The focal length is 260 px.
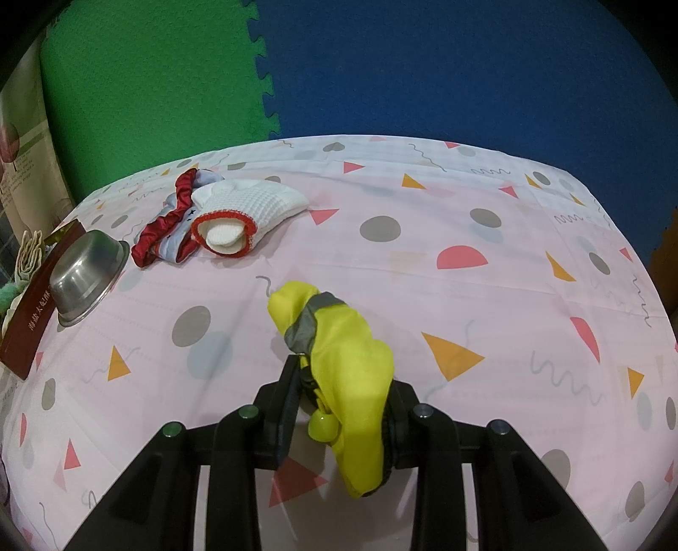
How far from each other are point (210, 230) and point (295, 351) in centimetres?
12.1

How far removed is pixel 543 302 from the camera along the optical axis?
0.455 ft

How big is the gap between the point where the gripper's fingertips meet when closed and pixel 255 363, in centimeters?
4.4

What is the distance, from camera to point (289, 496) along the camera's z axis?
87mm

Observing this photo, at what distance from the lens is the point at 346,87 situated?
30.6 cm

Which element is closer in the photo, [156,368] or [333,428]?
[333,428]

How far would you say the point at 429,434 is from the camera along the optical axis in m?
0.065

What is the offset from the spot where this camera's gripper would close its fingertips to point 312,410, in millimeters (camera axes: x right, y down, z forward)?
(-12, 18, -18)

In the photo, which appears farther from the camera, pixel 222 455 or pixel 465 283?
pixel 465 283

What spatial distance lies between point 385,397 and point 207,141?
0.528 meters

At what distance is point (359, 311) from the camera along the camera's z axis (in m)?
0.149

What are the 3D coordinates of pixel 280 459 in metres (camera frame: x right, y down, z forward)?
(-0.016, 0.050, 0.066)

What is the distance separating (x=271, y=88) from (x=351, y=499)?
499 mm

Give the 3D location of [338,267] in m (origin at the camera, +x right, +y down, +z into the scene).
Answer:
(0.002, -0.017, 0.173)

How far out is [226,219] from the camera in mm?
166

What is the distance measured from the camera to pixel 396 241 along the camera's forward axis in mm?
186

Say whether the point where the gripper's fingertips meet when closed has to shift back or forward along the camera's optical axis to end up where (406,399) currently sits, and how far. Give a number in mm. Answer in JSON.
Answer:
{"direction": "back", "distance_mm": 47}

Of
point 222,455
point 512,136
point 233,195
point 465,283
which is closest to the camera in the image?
point 222,455

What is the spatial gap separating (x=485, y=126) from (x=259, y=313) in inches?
16.44

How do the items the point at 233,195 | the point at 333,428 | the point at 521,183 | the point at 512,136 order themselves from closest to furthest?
the point at 333,428, the point at 233,195, the point at 521,183, the point at 512,136

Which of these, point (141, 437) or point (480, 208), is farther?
point (480, 208)

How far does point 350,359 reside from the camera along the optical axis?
78mm

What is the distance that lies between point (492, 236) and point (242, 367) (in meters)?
0.208

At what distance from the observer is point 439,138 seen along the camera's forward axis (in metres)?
0.333

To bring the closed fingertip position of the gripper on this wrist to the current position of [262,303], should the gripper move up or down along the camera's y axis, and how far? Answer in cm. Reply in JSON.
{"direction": "up", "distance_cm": 3.0}

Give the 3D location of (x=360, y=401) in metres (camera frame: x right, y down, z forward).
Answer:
(0.007, 0.032, 0.071)

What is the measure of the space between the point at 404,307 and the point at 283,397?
0.298ft
